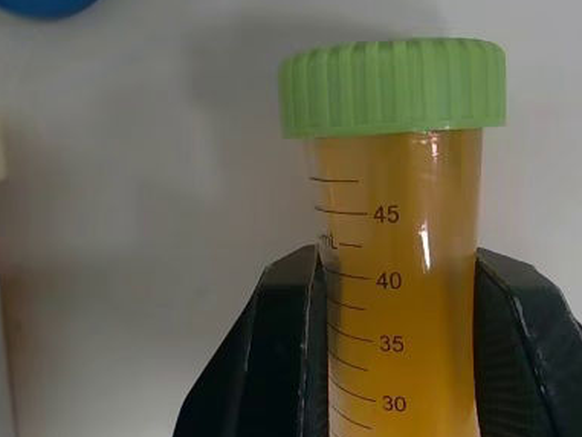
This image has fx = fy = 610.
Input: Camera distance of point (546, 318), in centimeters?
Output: 7.2 centimeters
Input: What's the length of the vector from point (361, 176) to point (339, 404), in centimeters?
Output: 3.7 centimeters
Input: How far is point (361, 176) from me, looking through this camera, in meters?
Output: 0.083 meters
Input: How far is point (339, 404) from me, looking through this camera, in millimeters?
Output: 95 millimeters
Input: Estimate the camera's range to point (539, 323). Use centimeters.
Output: 7.1 centimeters
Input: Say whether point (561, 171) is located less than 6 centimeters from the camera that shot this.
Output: nope
